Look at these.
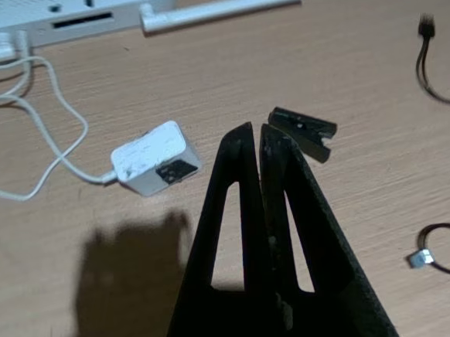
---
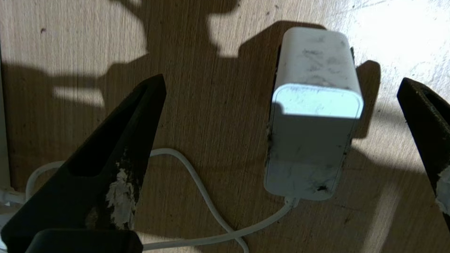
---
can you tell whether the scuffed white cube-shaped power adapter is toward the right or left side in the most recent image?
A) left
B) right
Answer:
B
